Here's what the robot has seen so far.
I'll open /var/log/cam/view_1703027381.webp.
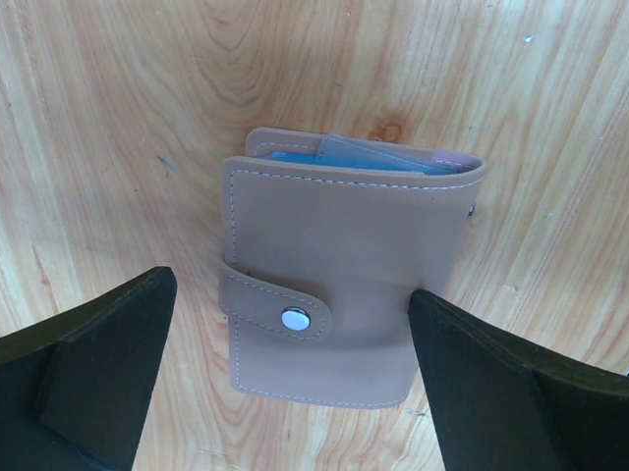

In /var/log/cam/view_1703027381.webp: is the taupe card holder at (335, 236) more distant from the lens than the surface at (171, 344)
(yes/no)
No

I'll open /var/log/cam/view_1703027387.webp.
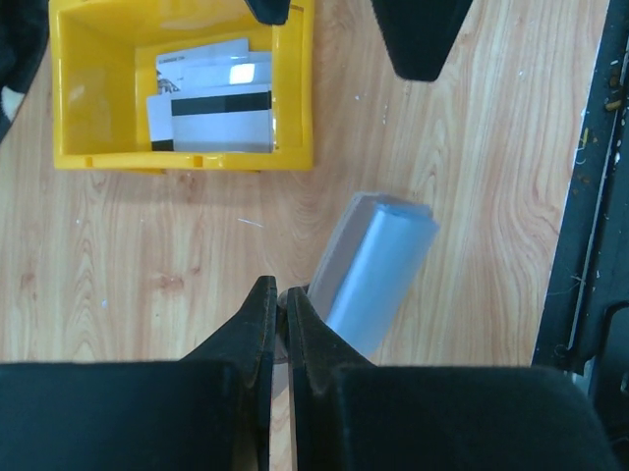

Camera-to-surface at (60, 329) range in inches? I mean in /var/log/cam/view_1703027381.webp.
3.6 in

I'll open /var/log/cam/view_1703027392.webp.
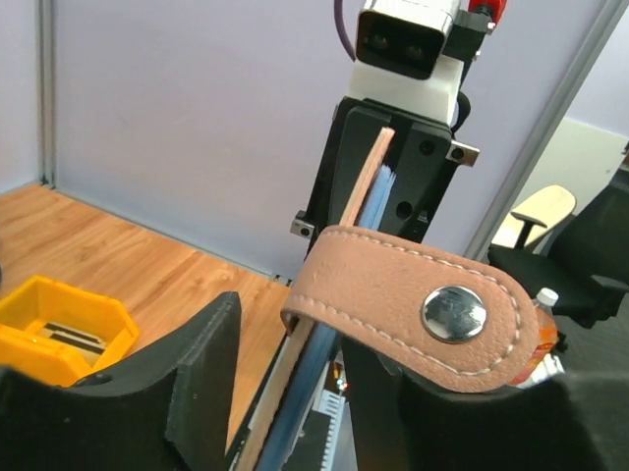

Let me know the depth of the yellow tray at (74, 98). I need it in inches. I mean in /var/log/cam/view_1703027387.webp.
11.7 in

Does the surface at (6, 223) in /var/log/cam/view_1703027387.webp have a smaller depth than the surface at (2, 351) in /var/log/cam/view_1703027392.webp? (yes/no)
Yes

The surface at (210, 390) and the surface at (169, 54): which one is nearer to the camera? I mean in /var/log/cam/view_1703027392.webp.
The surface at (210, 390)

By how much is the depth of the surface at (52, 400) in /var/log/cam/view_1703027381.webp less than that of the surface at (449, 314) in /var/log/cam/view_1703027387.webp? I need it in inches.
8.6 in

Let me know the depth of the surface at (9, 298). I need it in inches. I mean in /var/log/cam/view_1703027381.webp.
7.4 in

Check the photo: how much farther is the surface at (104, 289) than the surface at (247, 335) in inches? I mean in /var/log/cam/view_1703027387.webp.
11.5 in

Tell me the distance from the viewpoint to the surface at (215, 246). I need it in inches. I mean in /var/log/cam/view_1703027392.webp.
40.8 in

